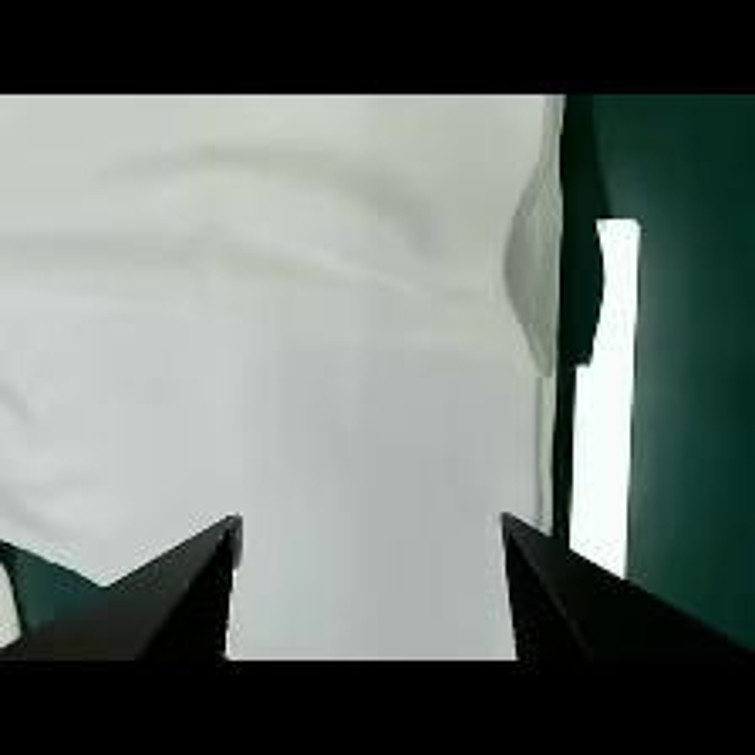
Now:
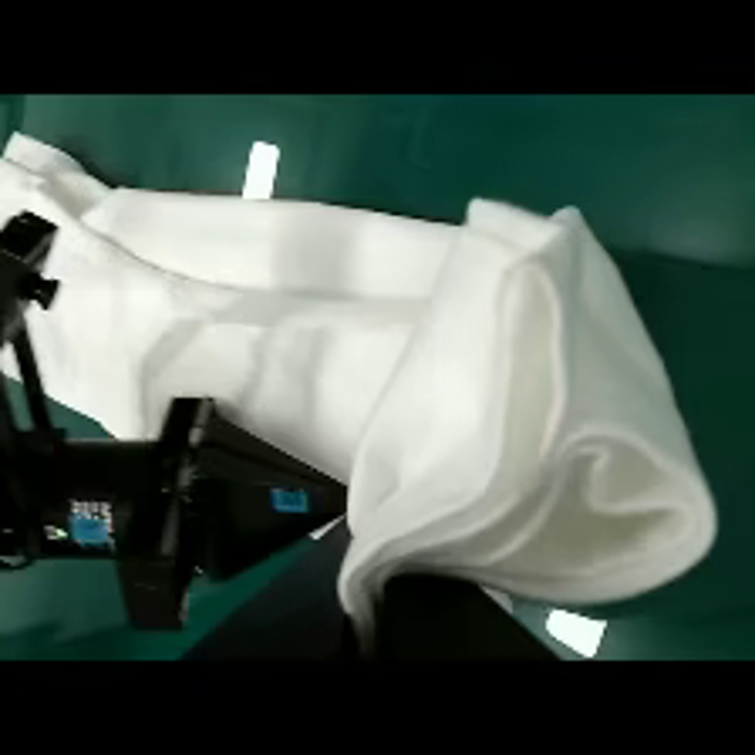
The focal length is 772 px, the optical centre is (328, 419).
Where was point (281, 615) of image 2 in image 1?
on the gripper
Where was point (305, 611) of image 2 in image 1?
on the gripper
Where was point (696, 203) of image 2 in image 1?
out of view
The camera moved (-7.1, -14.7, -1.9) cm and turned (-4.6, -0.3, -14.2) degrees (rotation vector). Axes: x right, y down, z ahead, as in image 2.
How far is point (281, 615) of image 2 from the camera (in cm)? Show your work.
Same point in image 1: it moves with the camera, so can't triangulate
Depth ≈ 11.7 cm
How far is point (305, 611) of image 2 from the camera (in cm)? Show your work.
Same point in image 1: it moves with the camera, so can't triangulate
Depth ≈ 11.7 cm
